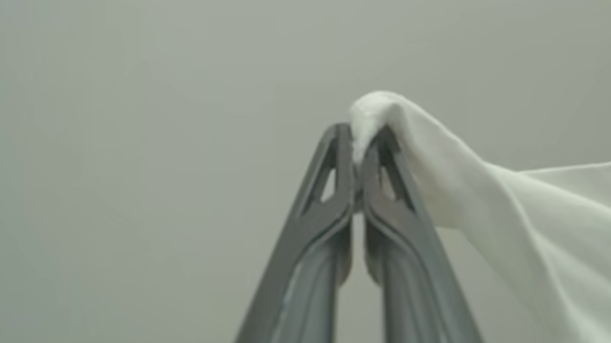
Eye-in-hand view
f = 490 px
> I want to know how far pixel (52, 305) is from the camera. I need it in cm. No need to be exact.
roughly 55cm
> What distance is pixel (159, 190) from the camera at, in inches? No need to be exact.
roughly 22in
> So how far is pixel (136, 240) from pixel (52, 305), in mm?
roughly 107mm
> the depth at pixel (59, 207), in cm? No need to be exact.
roughly 55cm
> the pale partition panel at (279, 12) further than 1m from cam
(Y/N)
N
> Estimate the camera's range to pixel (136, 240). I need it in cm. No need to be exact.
roughly 56cm
